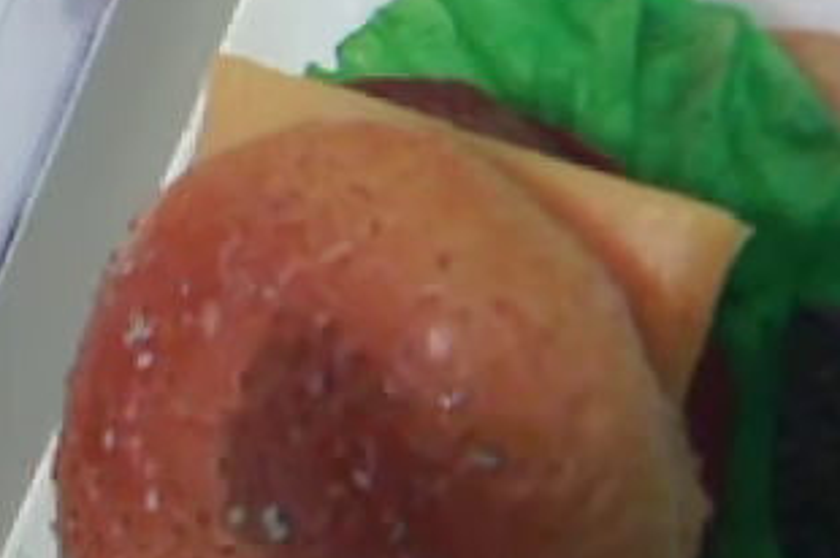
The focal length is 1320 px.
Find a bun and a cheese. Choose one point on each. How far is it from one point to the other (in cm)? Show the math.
Bun: at (380, 507), depth ≈ 13.1 cm
Cheese: at (670, 247), depth ≈ 14.3 cm
Offset across the image ≈ 4.0 cm
Depth offset = 14.3 - 13.1 = 1.2 cm
Total distance = sqrt(offset across the image^2 + depth offset^2) = sqrt(4.0^2 + 1.2^2) = 4.2 cm
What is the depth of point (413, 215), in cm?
14.3
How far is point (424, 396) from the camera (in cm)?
13.2
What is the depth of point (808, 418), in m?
0.113
